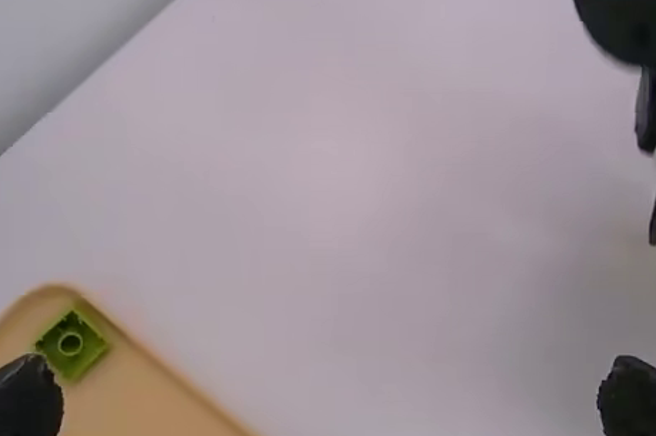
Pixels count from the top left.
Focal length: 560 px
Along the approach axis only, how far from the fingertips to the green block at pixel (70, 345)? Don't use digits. one hundred eighty-eight millimetres
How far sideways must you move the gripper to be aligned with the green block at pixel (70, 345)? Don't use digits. left by one hundred fifty-three millimetres
